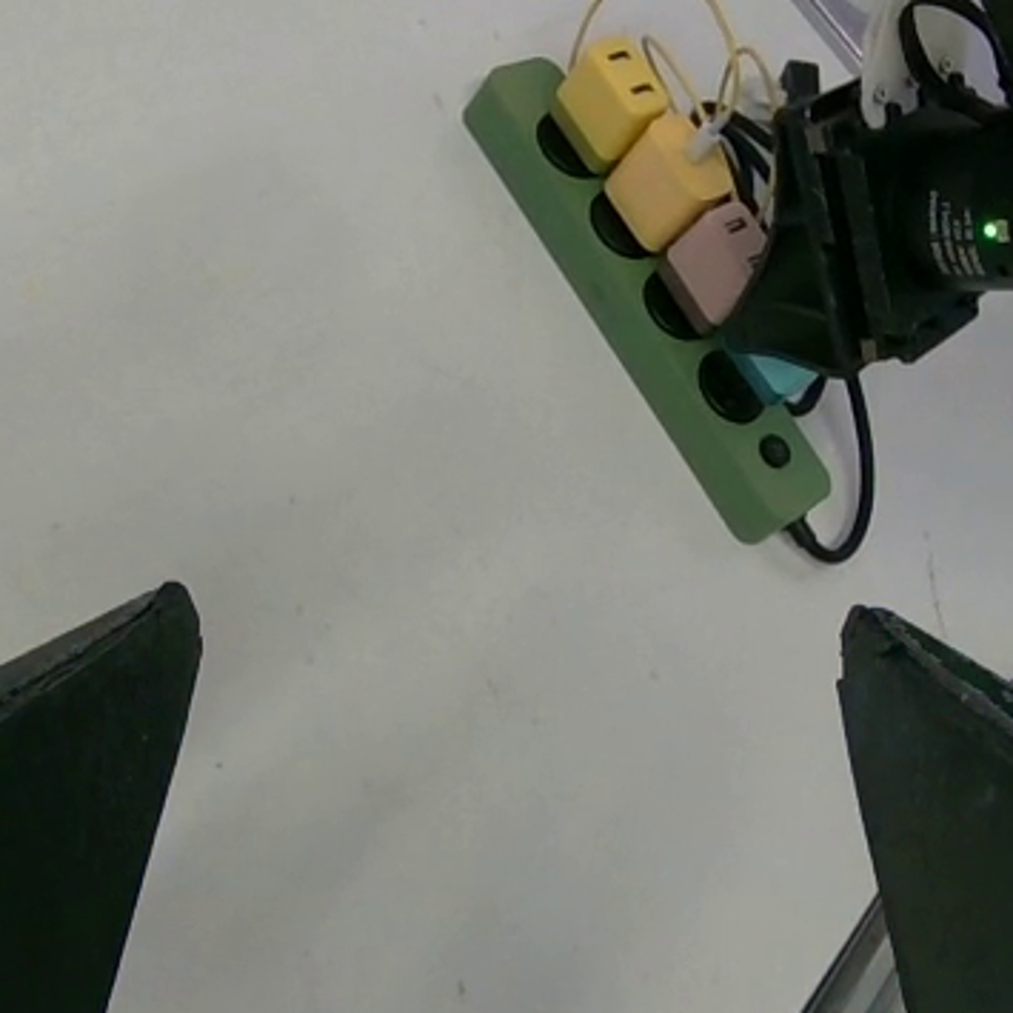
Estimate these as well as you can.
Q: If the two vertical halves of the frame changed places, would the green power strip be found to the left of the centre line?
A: yes
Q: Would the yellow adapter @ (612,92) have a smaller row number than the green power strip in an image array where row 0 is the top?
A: yes
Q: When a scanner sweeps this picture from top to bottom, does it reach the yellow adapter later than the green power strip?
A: no
